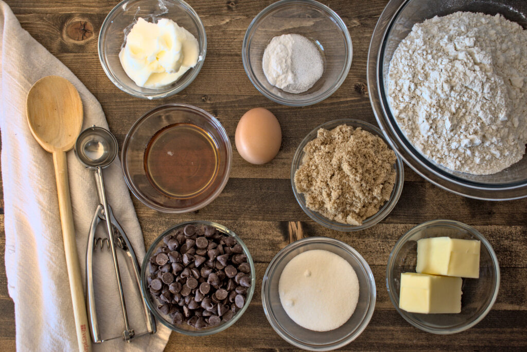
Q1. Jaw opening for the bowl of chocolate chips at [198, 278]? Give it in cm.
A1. Roughly 10.8 cm.

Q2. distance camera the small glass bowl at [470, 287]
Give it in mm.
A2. Roughly 420 mm.

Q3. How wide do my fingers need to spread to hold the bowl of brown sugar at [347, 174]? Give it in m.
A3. Roughly 0.109 m.

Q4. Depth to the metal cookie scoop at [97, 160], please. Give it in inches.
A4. Roughly 16.7 in.

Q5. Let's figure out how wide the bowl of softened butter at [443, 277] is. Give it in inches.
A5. Roughly 4.4 in.

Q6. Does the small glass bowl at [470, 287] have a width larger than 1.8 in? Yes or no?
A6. Yes.

